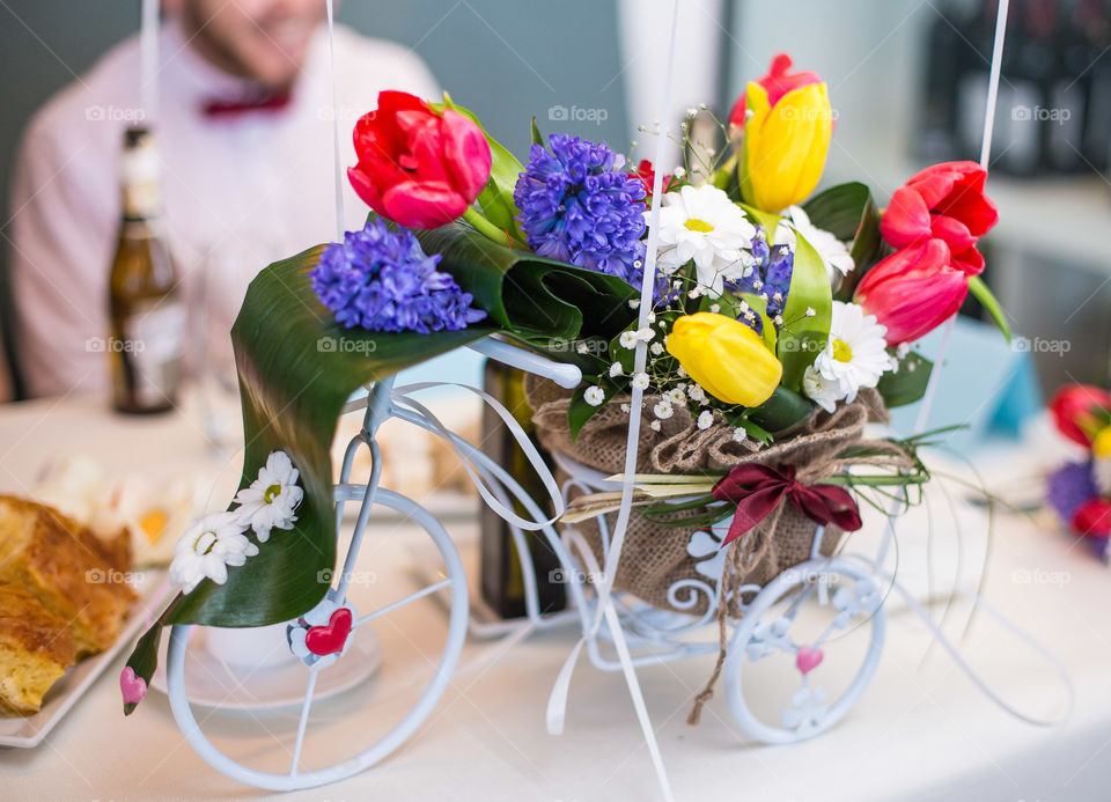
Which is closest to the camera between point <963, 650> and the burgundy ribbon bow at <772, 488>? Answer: The burgundy ribbon bow at <772, 488>
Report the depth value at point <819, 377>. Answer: 0.633 metres
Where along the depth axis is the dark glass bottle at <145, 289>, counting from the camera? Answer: 1.064 metres
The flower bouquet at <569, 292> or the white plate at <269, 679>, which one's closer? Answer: The flower bouquet
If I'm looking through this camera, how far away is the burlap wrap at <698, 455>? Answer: 0.640 metres
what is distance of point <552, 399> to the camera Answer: 0.679 metres
